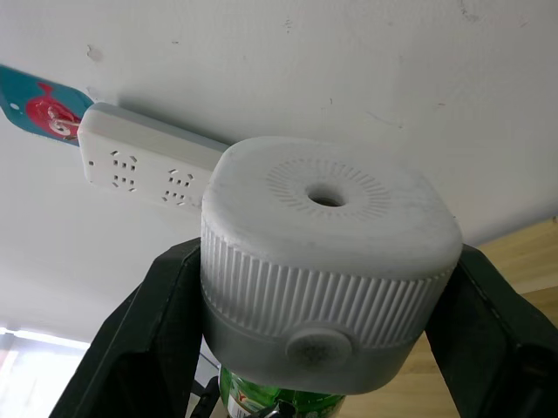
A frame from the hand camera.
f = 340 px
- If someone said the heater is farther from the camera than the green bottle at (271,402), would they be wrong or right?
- Wrong
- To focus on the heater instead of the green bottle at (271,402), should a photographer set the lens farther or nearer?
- Nearer
